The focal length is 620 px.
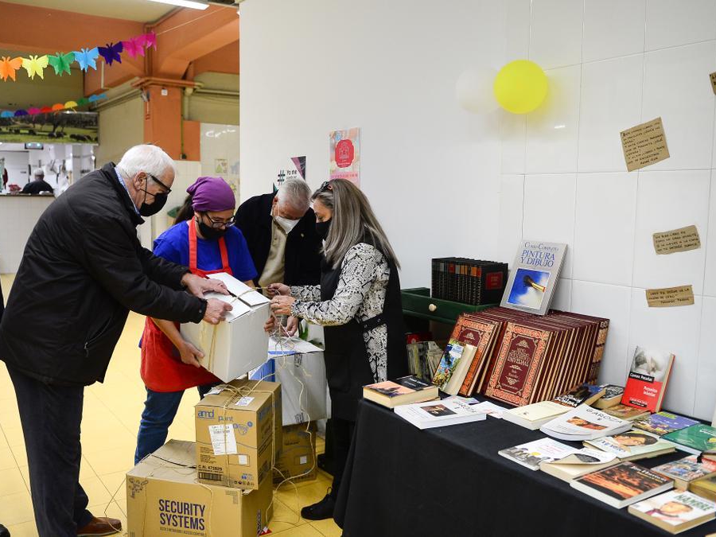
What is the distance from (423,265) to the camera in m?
3.60

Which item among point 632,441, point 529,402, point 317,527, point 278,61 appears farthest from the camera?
point 278,61

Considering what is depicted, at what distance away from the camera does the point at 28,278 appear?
2.26 meters

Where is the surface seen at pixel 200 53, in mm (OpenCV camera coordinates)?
(-2110, -2882, 8276)

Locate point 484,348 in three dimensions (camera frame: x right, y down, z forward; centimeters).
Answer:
(52, 33, 258)

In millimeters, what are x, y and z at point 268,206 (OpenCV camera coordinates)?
(-545, -377, 3756)

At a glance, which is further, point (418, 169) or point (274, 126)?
point (274, 126)

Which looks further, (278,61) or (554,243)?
(278,61)

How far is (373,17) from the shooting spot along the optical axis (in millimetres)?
3913

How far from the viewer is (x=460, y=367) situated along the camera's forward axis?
2.59m

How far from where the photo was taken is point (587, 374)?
257cm

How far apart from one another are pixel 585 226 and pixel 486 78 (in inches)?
33.3

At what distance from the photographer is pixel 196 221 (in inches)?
114

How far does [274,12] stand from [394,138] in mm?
1952

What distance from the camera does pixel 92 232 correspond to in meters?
2.22

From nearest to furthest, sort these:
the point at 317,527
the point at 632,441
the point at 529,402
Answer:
the point at 632,441 < the point at 529,402 < the point at 317,527

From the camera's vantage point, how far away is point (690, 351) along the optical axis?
2342 mm

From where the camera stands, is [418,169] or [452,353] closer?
[452,353]

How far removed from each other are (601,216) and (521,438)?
104 centimetres

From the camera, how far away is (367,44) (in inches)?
157

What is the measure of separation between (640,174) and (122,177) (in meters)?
2.05

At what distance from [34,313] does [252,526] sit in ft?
4.29

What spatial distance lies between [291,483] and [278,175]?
8.07 feet
